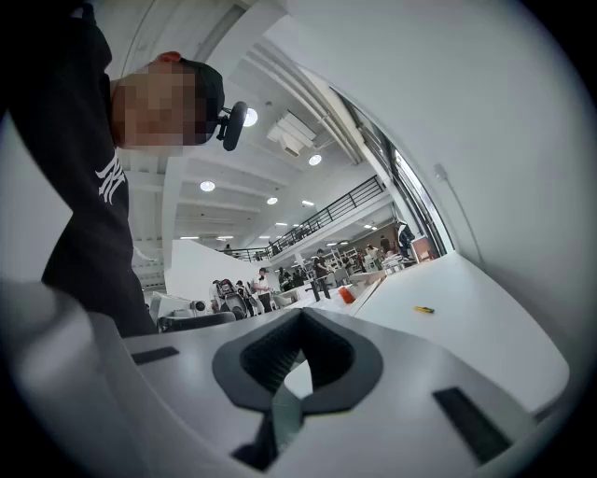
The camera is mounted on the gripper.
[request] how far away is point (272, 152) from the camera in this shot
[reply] That's 522.0 cm.
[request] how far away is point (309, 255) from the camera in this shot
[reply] That's 801.1 cm.
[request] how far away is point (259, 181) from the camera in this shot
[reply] That's 653.2 cm.
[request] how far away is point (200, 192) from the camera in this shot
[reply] That's 552.6 cm.
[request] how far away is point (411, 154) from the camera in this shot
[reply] That's 87.7 cm.
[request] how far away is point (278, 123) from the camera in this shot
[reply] That's 389.2 cm.
